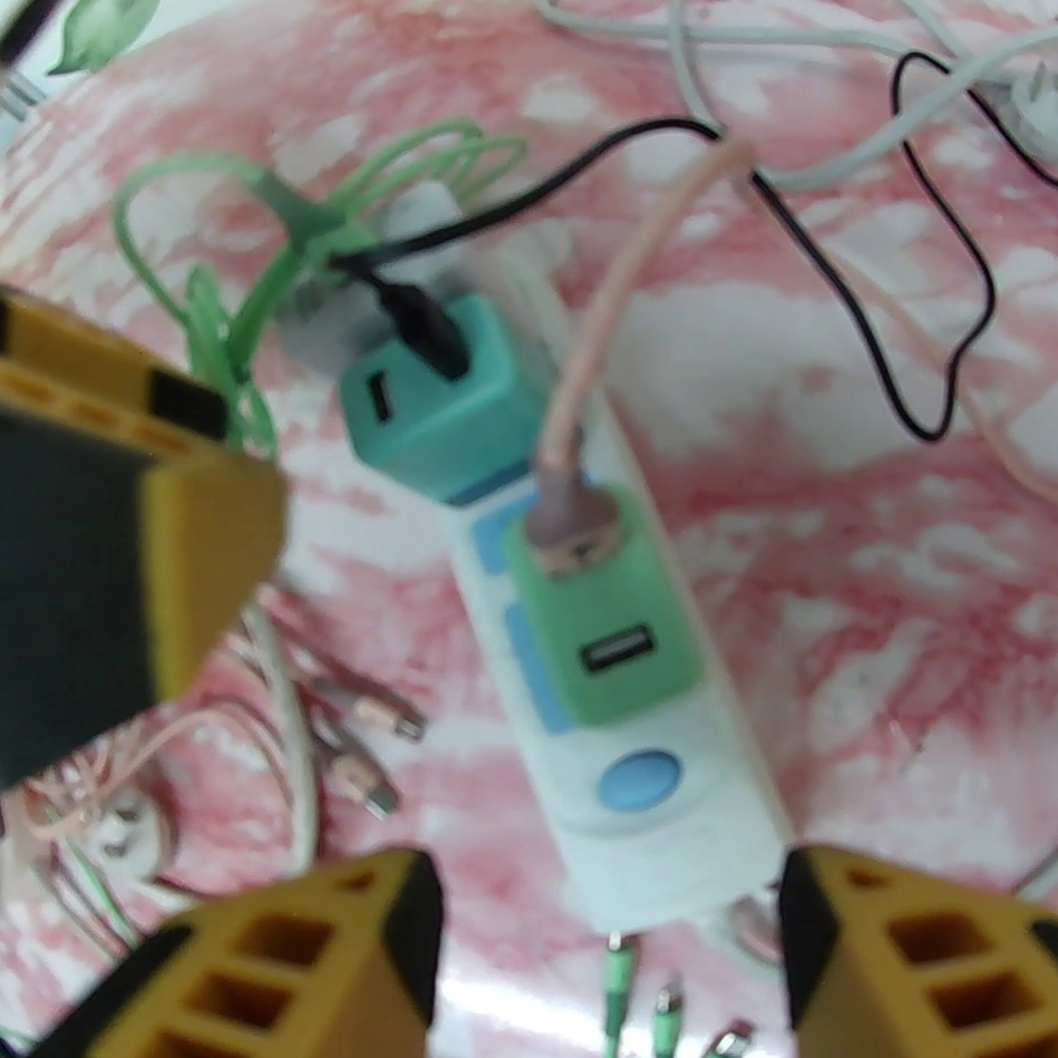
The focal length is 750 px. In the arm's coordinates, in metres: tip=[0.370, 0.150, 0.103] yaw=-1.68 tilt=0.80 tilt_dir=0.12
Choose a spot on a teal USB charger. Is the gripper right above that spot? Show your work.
Teal USB charger: at (455, 440)
Going straight down, the gripper lands at: (699, 837)
Gap right in the picture ≈ -0.041 m
Gap up in the picture ≈ 0.081 m
Picture right, in the arm's axes = (cos(yaw), sin(yaw)) = (cos(-1.68), sin(-1.68)) = (-0.109, -0.994)
Picture up, in the arm's axes = (-sin(yaw), cos(yaw)) = (0.994, -0.109)
Move = gap right × picture right + gap up × picture up = -0.041 × (-0.109, -0.994) + 0.081 × (0.994, -0.109) = (0.085, 0.032) m
Goal = tip + move = (0.370, 0.150) + (0.085, 0.032) = (0.455, 0.182) m
Length of the move = √(0.085² + 0.032²) = 0.091 m
Lined up (within 0.02 m)? 0.091 ≥ 0.02, so no
